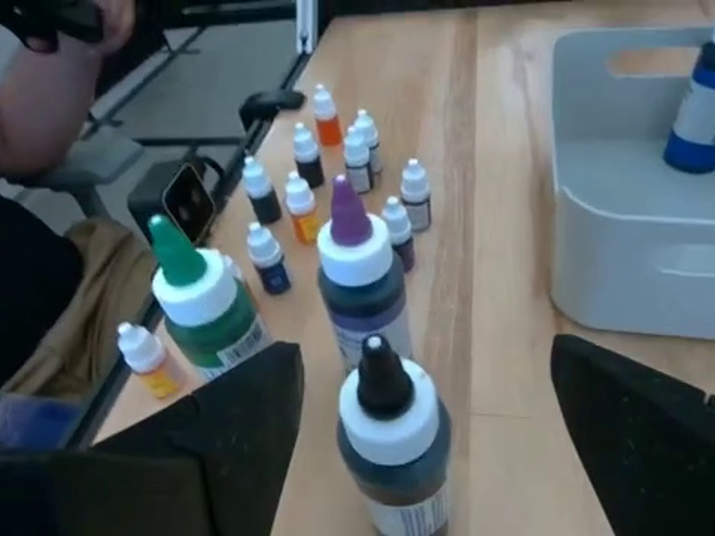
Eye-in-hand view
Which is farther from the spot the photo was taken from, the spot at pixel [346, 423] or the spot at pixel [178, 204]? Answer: The spot at pixel [178, 204].
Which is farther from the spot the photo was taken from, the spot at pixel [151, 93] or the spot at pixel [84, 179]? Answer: The spot at pixel [151, 93].
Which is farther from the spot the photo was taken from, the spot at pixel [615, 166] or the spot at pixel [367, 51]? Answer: The spot at pixel [367, 51].
